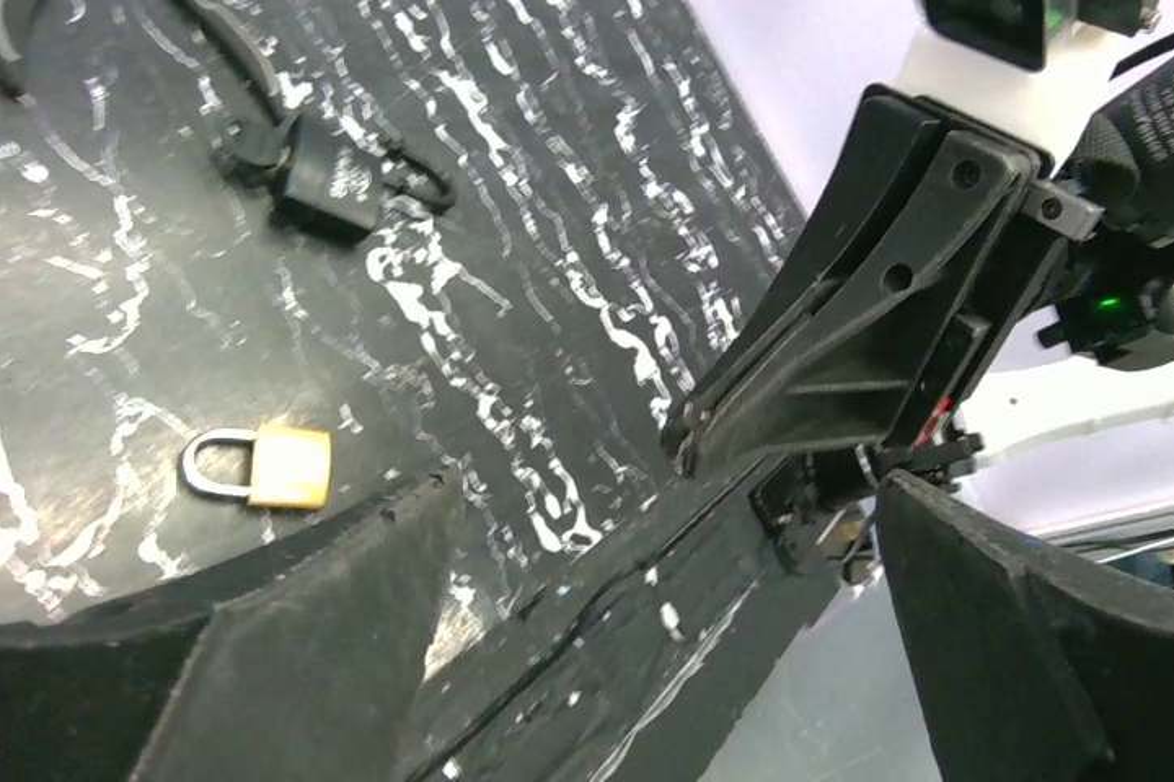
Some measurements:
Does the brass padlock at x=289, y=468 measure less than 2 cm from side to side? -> no
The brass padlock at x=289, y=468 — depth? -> 0.316 m
